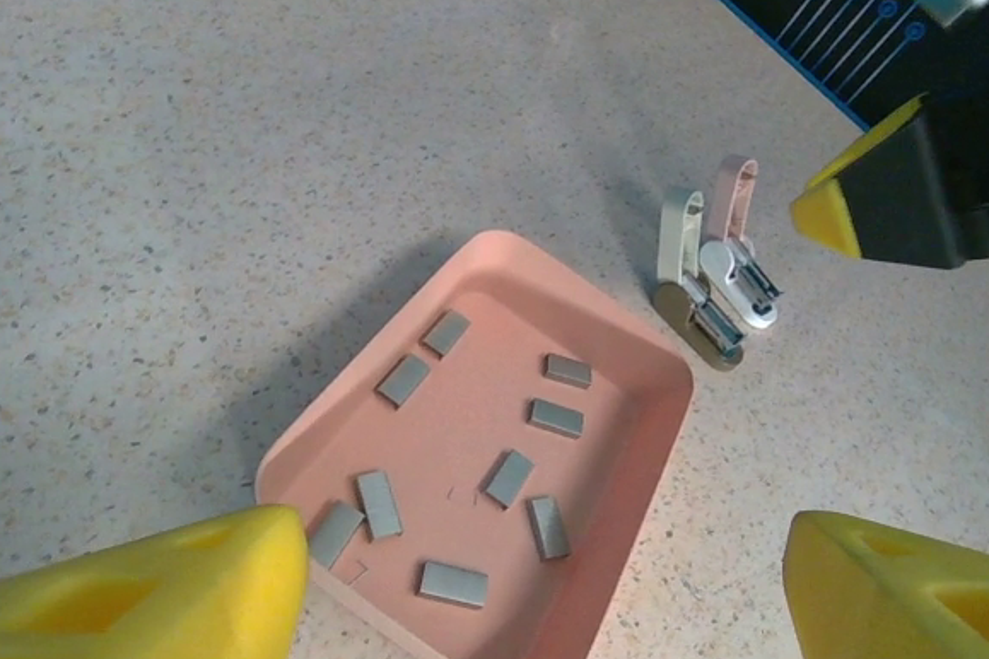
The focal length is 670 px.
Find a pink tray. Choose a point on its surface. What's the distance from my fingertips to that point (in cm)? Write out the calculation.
Where the fingertips would meet: at (543, 545), depth ≈ 9.3 cm
Pink tray: at (521, 647), depth ≈ 26.0 cm
Forward = object depth − fingertip depth = 26.0 − 9.3 = 16.7 cm
Right of the fingertips ≈ -0.6 cm
Down from the fingertips ≈ 10.2 cm
Straight-line distance = √(forward² + right² + down²) = √(16.7² + (-0.6)² + 10.2²) = 19.6 cm
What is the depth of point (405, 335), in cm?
31.5
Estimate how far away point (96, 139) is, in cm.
31.9
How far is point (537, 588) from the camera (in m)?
0.276
